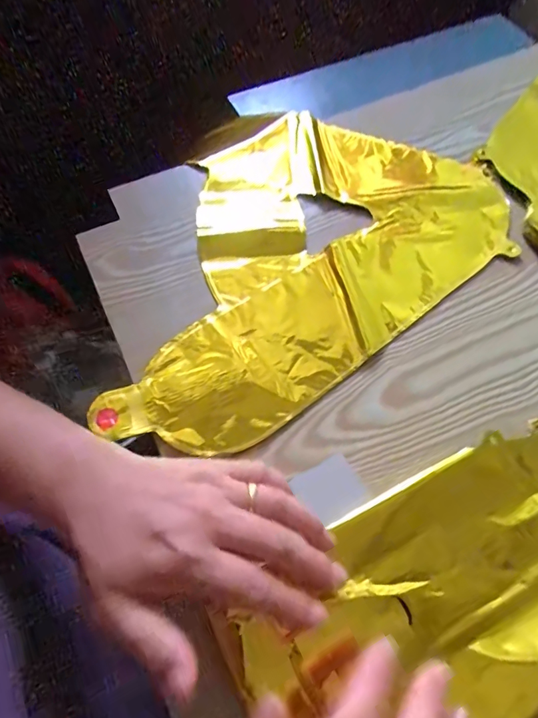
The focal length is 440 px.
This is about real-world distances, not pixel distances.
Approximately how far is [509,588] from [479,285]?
23.3cm

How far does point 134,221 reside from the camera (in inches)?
16.20

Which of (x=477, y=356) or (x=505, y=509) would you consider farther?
(x=477, y=356)

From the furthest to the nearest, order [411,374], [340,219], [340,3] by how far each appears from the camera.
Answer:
[340,3], [340,219], [411,374]

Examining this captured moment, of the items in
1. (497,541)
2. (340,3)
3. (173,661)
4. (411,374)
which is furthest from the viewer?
(340,3)

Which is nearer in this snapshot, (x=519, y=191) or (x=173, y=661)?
(x=173, y=661)

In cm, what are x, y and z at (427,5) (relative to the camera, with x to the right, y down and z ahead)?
(20.9, -46.6, 58.0)

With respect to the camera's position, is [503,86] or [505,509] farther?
[503,86]

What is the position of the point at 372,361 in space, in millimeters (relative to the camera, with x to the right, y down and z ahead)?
(81, 2, 343)

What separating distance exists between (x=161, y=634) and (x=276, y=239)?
0.31 meters

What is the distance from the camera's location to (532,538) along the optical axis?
28.5 centimetres

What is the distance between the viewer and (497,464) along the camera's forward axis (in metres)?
0.30

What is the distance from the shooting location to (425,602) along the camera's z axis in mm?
264

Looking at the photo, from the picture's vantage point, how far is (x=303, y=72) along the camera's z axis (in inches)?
22.18

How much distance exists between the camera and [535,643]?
0.25m

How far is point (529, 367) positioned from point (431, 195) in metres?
0.19

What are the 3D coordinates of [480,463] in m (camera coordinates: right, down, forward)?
(0.146, 0.072, 0.302)

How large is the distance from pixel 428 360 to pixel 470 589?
0.16 metres

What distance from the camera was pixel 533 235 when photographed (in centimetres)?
40.2

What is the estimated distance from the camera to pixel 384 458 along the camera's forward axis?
0.31 meters

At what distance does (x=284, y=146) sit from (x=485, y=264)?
0.767ft

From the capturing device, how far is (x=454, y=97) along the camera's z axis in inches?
20.28

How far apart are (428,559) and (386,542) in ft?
0.09
